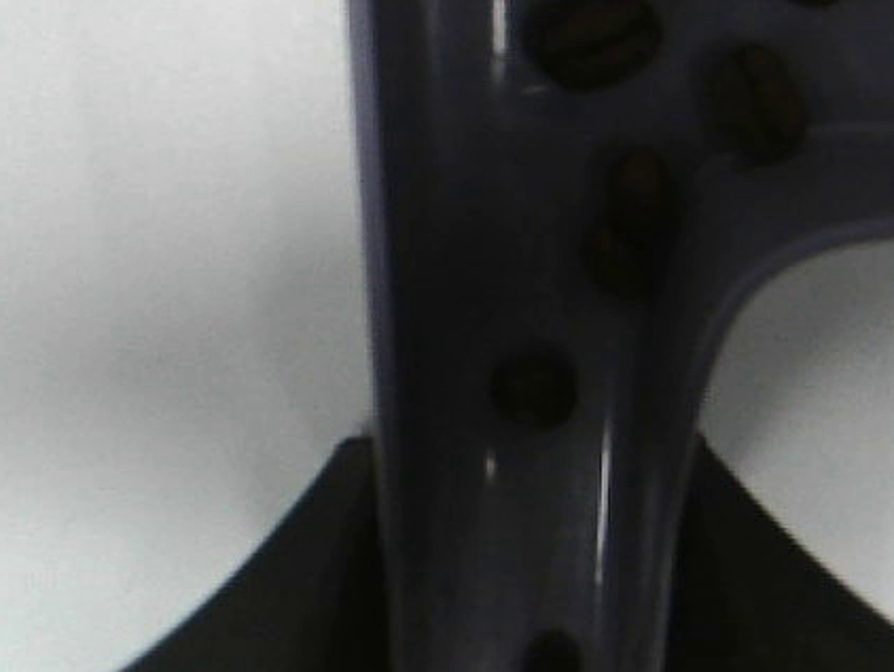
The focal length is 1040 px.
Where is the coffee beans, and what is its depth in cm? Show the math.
Position in the image: (592, 32)
Endpoints: (525, 50), (662, 33)
Size in the image = sqrt((662 - 525)**2 + (50 - 33)**2) = 138 px
Real size ~ 1.5 cm
Depth = focal length * real size / size in the image = 1040 * 1.5 / 138 = 11.3 cm
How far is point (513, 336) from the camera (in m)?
0.13
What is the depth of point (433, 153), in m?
0.12
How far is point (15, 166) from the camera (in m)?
0.11
